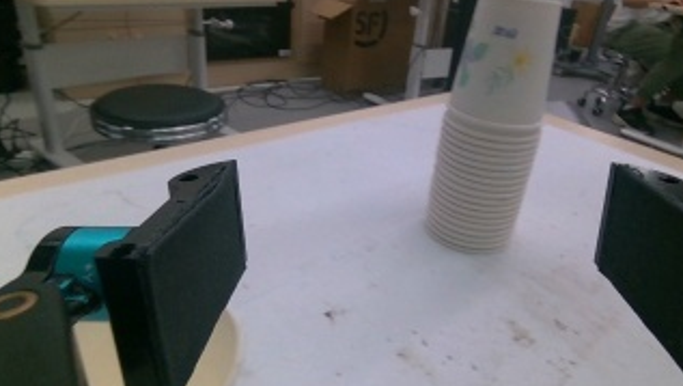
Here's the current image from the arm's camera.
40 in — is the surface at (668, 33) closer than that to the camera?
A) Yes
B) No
B
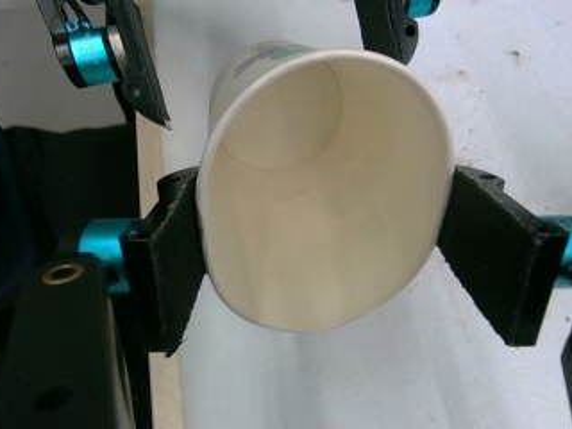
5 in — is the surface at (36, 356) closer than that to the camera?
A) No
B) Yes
B
